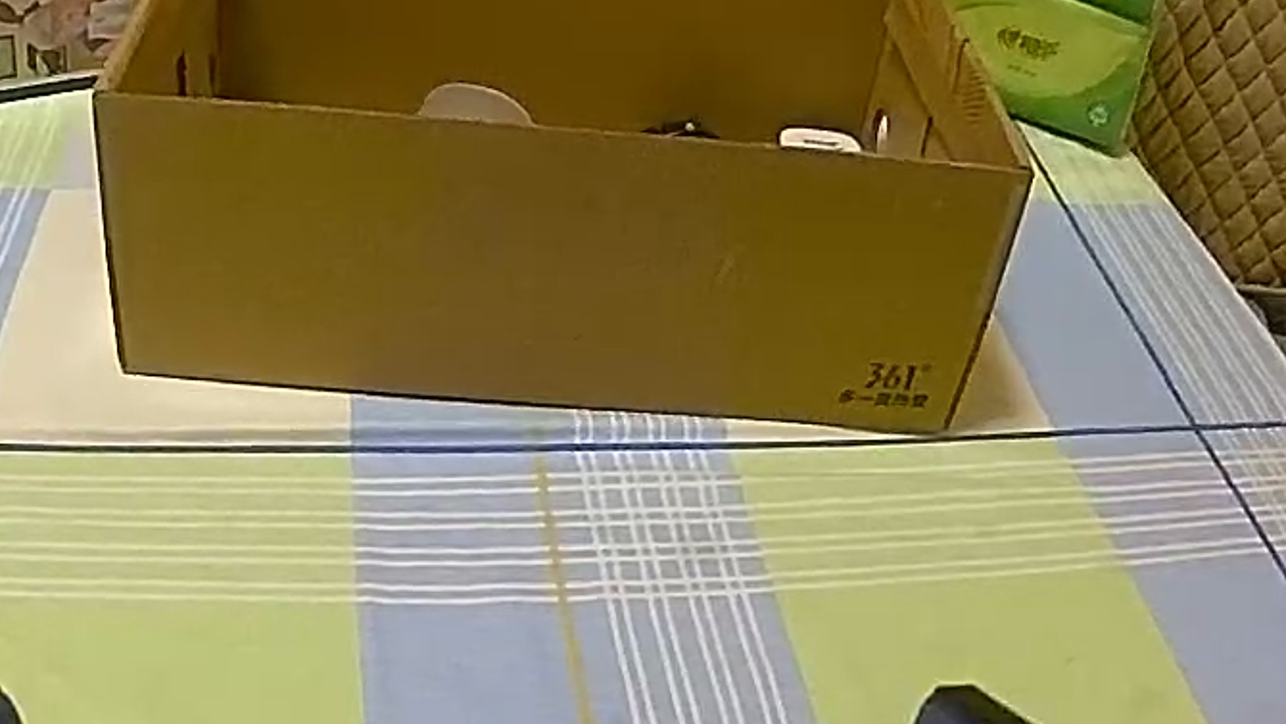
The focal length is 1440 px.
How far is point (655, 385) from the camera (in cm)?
54.3
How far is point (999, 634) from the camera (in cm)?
47.5
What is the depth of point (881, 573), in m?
0.50
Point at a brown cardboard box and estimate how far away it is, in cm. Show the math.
Pixel: (296, 231)
Edges: (95, 114), (1027, 184)
Apparent size = √((1027 - 95)² + (184 - 114)²) = 935 px
True size ≈ 32.5 cm
Depth = focal length · true size / apparent size = 1440 · 32.5 / 935 = 50.1 cm
